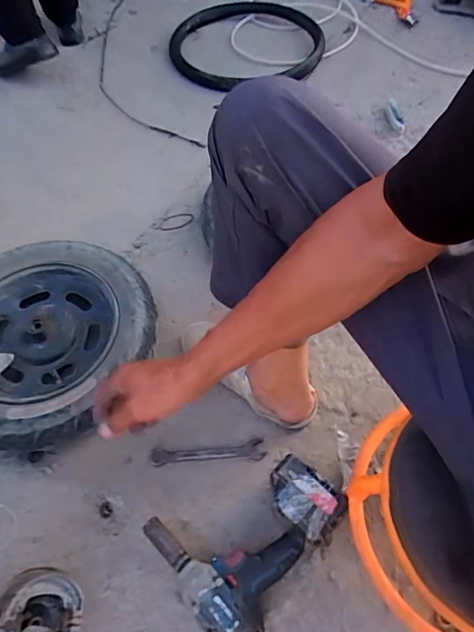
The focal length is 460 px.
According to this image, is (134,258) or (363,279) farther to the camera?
(134,258)

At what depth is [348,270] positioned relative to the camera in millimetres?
397

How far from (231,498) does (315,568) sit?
0.155m

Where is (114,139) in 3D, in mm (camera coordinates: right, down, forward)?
(-309, -449, 1155)

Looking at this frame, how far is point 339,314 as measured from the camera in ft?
1.430

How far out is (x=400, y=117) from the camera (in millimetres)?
1146

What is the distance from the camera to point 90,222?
1.100m

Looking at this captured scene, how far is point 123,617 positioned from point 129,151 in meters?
0.960

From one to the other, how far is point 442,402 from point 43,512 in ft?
1.992

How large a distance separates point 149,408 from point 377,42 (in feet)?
4.595

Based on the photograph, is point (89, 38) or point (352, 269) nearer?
point (352, 269)

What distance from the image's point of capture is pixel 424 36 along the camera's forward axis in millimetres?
1365

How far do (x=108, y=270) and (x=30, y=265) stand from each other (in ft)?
0.490

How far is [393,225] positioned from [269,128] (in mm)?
168

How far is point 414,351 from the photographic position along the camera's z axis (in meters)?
0.454

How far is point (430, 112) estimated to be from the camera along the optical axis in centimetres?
117.4

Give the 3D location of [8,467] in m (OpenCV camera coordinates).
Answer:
(-0.363, 0.239, 0.762)

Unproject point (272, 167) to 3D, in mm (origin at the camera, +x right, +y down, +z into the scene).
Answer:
(37, -152, 459)

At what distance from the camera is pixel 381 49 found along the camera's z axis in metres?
1.357

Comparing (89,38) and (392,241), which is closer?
(392,241)

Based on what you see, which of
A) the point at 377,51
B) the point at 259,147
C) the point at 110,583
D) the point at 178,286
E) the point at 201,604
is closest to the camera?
the point at 259,147

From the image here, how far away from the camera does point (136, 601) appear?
657 millimetres

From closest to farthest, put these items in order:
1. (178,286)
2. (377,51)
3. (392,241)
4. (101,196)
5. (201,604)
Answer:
(392,241)
(201,604)
(178,286)
(101,196)
(377,51)
